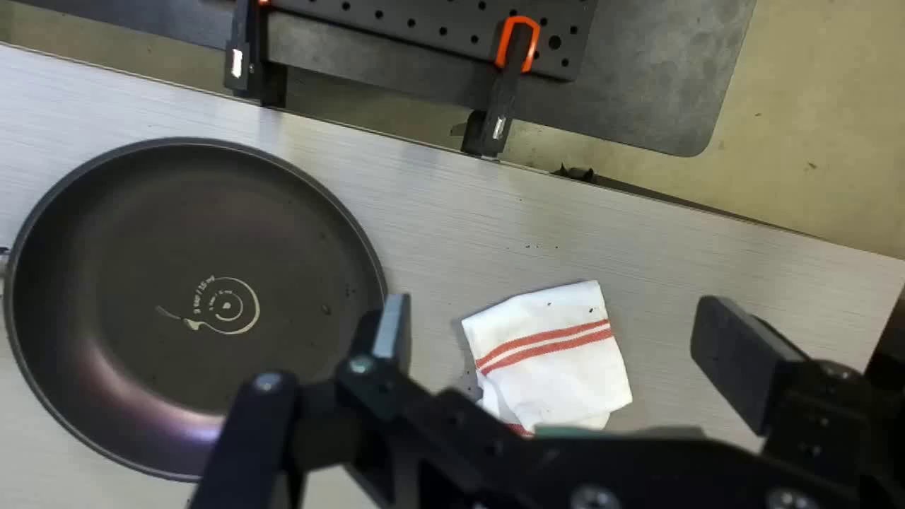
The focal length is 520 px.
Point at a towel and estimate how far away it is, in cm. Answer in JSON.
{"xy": [555, 360], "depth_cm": 52.8}
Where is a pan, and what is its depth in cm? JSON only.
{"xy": [191, 282], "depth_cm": 48.2}
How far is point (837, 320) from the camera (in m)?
0.574
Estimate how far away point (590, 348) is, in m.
0.528
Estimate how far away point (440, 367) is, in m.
0.541
